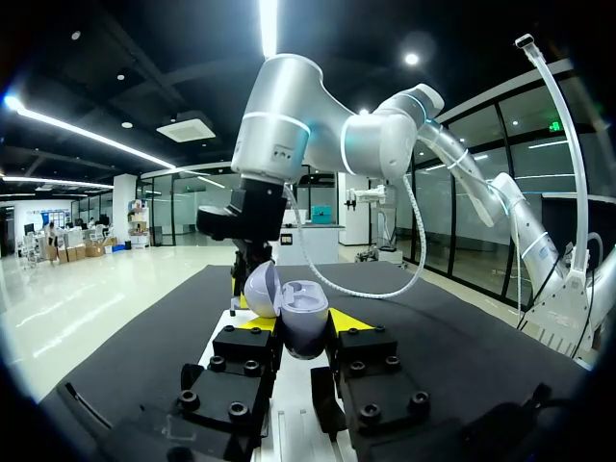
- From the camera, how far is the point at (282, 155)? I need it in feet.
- The point at (282, 155) sits about 0.8 feet away.
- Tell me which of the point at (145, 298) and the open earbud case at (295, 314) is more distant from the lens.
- Looks like the point at (145, 298).
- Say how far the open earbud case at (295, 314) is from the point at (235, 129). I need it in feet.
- My estimate is 14.4 feet.
